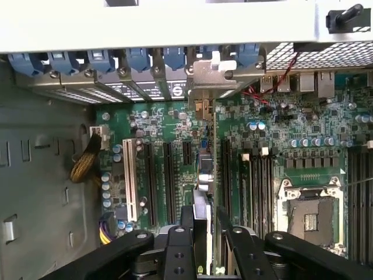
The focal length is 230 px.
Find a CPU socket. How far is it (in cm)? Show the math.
Pixel: (309, 216)
Endpoints: (276, 215), (343, 215)
Size in pixels = 343 - 276 = 67 px
True size ≈ 7.7 cm
Depth = focal length * true size / size in pixels = 230 * 7.7 / 67 = 26.4 cm
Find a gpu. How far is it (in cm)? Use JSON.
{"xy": [205, 175], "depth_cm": 14.5}
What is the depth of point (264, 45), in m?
0.130
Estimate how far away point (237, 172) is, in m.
0.251
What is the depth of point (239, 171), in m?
0.250
